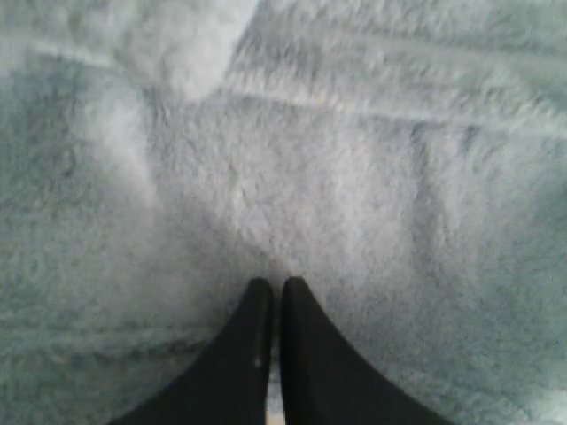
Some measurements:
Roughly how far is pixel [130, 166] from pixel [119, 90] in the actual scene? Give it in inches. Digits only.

0.7

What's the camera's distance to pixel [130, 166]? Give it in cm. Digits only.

11.2

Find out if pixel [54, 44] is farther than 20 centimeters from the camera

No.

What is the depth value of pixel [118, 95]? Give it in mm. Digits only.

111

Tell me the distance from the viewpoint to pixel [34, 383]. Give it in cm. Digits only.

11.3

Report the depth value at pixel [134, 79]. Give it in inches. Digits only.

4.4

